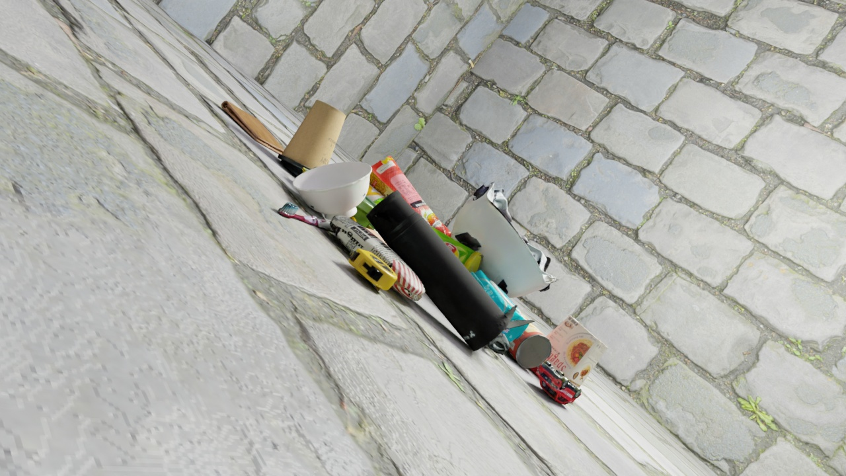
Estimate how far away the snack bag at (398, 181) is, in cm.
120.5
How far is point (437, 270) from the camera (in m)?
0.828
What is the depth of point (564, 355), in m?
1.080
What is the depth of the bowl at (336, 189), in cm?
90.8
